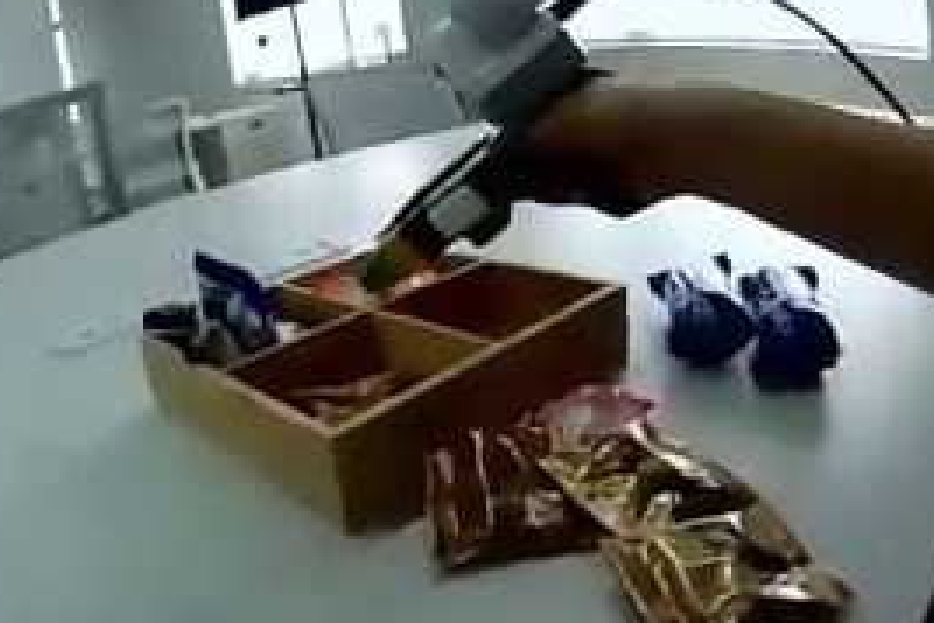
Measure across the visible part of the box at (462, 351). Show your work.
Real span: about 22.0 cm
Edge pixels: (229, 449), (616, 287)
Apparent span = sqrt((616 - 229)^2 + (449 - 287)^2) = 420 px
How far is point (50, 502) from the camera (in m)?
0.356
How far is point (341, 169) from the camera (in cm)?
120.7
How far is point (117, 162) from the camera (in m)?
1.355
